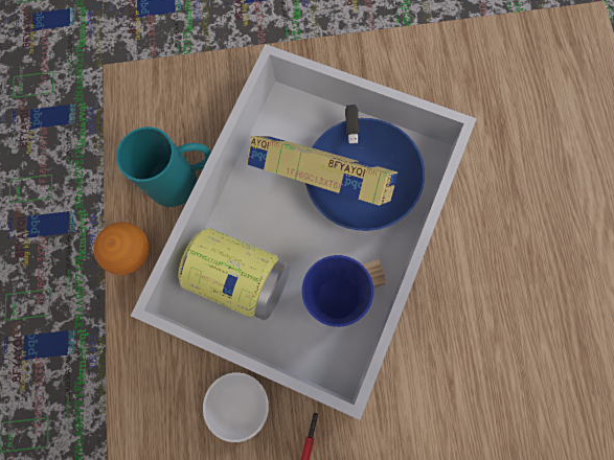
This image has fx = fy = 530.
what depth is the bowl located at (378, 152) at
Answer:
about 74.5 centimetres
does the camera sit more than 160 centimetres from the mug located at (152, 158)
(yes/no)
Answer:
no
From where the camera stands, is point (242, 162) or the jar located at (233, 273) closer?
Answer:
the jar located at (233, 273)
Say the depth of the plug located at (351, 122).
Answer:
about 71.2 centimetres
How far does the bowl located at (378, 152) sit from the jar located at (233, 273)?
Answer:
about 27.0 centimetres
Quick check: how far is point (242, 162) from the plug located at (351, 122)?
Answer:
about 16.8 centimetres
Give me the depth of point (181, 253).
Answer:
about 69.3 centimetres
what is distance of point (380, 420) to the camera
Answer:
about 67.1 centimetres
